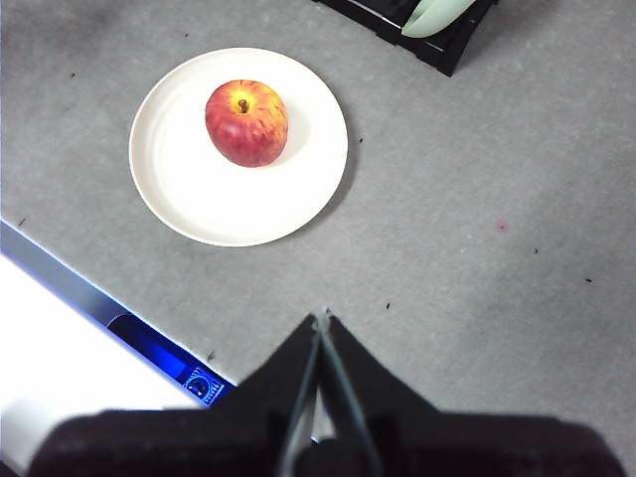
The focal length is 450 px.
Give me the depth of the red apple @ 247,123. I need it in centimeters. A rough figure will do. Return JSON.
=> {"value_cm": 37}
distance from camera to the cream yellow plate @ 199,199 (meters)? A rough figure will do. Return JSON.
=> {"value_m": 0.42}
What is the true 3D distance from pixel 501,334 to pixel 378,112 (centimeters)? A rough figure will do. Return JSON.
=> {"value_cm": 24}
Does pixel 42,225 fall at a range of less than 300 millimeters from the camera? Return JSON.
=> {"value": false}
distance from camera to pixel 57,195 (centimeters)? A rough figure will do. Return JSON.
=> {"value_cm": 42}
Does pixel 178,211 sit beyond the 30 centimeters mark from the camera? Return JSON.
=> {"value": true}
